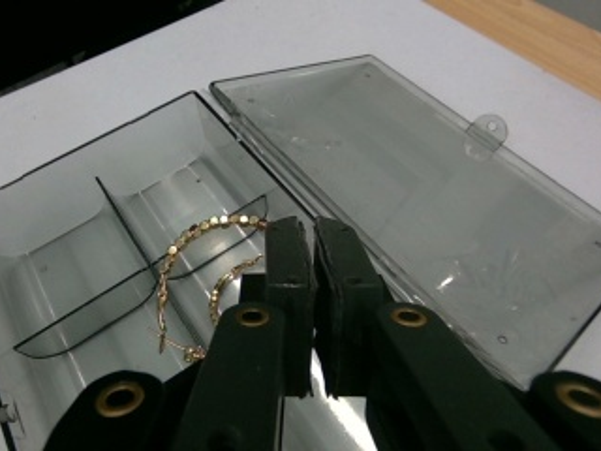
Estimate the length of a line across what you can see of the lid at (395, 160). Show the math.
True span ≈ 18.6 cm
Endpoints: (291, 70), (583, 324)
Apparent span = √((583 − 291)² + (324 − 70)²) = 387 px
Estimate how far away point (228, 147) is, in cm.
19.6
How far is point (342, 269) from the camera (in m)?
0.081
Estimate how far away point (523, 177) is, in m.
0.210
